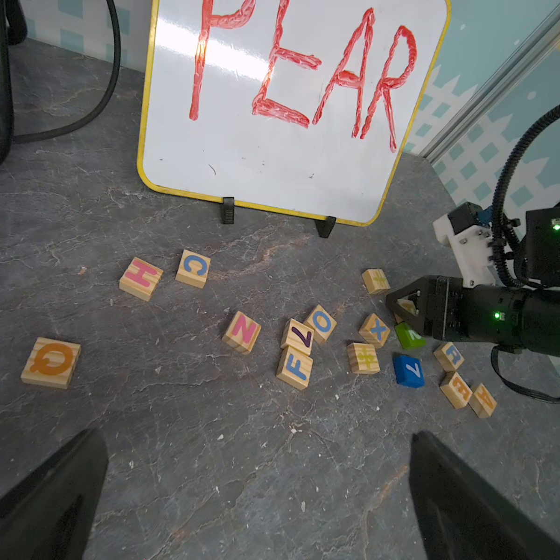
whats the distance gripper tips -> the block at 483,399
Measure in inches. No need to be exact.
Roughly 17 in.
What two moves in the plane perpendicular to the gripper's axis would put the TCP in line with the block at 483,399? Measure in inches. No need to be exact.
12 in right / 9 in down.
